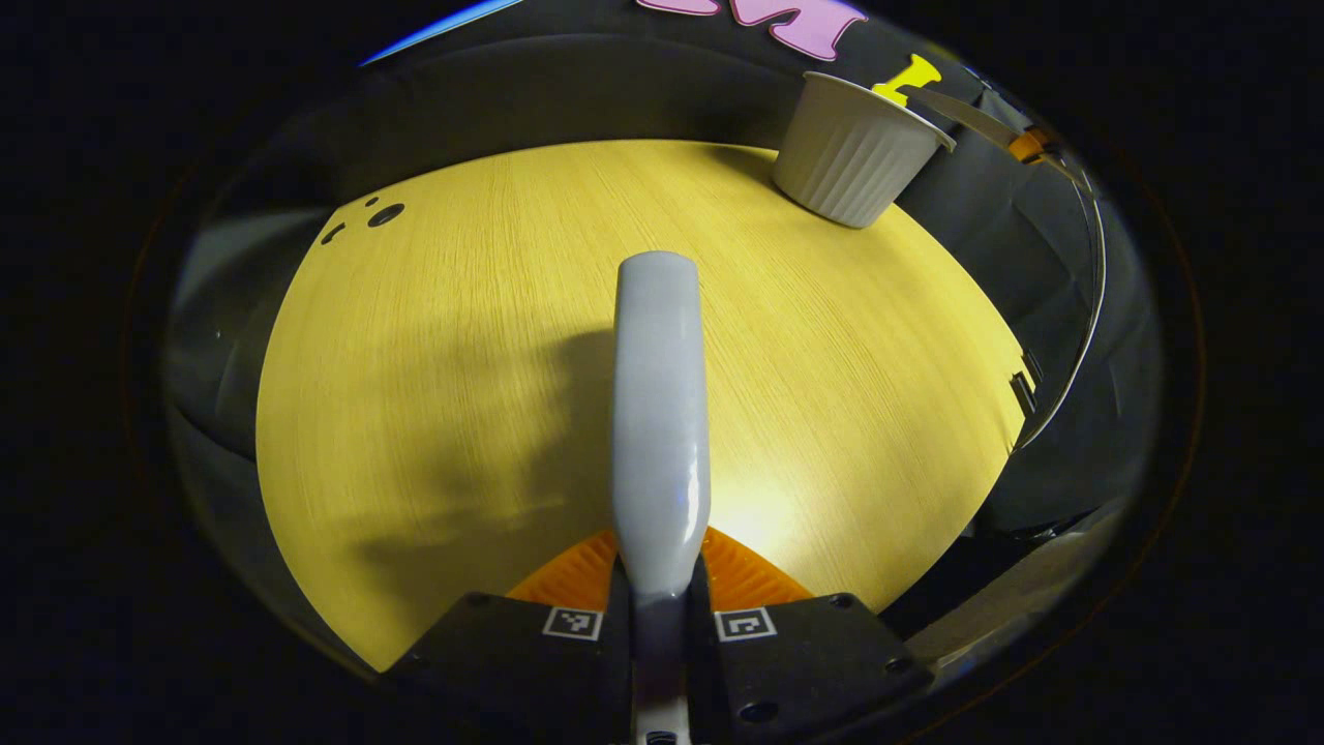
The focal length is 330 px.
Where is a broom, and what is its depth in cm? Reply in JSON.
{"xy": [660, 414], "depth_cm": 10.5}
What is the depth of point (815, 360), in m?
0.210
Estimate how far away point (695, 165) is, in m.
0.297
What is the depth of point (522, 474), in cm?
15.3
